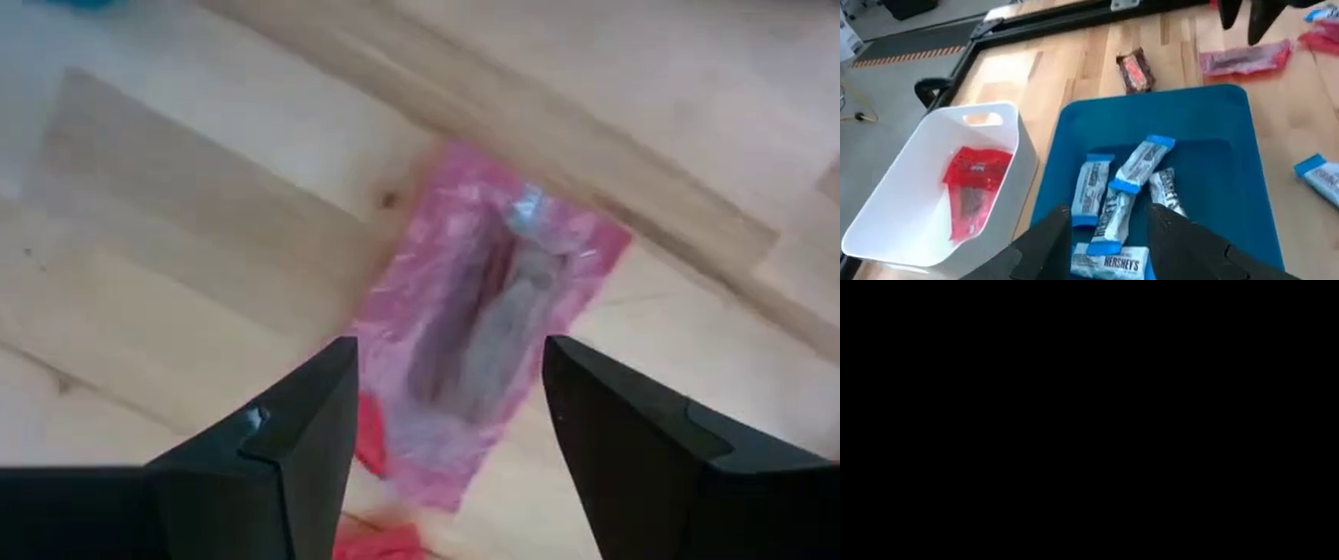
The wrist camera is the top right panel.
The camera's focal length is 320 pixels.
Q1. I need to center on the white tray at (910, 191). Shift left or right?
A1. left

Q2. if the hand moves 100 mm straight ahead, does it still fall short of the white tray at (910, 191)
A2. yes

